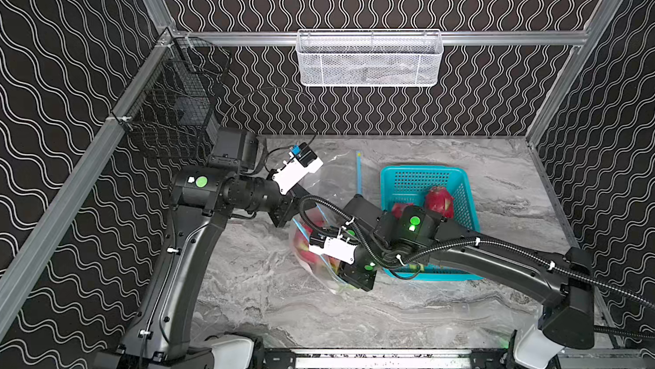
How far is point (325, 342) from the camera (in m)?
0.80
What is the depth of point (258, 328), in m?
0.83
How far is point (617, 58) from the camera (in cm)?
85.7
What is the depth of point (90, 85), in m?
0.67
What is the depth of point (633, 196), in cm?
79.6
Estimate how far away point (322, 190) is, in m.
1.08
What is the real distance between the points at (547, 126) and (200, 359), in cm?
123.3
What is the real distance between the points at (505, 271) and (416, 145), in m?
0.80
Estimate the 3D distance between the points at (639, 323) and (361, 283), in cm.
69.5
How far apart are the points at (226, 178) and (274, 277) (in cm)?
52.2
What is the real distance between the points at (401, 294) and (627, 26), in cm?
89.0
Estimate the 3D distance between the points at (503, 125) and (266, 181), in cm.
97.3
